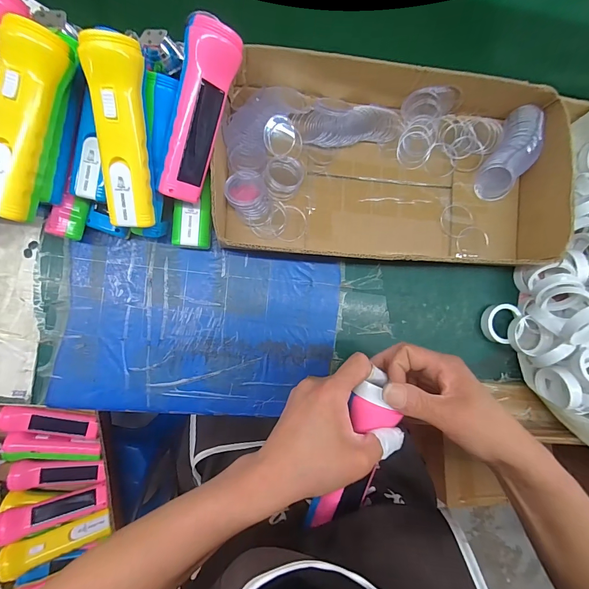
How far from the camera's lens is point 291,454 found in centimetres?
25.3

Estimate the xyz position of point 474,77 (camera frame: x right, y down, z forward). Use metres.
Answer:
(0.215, -0.257, 0.391)

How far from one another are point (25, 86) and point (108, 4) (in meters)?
0.714

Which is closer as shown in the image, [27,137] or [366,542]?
[366,542]

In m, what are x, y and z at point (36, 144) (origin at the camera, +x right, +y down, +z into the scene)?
(-0.221, -0.128, 0.283)

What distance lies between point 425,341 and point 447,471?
0.663 m

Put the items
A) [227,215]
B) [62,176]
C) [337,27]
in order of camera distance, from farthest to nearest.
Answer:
[337,27] → [227,215] → [62,176]

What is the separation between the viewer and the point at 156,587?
237 mm

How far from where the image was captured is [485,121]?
0.437 m

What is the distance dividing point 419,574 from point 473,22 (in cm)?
136.1

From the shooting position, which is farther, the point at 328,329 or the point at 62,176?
the point at 328,329

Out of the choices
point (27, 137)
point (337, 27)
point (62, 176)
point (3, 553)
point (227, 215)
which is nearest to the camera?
point (27, 137)

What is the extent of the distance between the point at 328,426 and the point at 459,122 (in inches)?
16.73

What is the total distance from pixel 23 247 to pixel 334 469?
0.404 metres

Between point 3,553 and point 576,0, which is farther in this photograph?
point 576,0

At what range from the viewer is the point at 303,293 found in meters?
0.415

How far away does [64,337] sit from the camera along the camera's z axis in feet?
1.224

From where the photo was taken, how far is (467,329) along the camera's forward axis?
444 mm

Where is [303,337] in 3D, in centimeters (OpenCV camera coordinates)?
(1.2, 5.5, 41.3)

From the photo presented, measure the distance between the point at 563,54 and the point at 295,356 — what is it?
1.126m

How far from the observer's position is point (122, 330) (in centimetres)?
38.2

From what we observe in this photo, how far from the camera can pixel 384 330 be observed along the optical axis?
42.9cm

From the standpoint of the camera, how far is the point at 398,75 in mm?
396
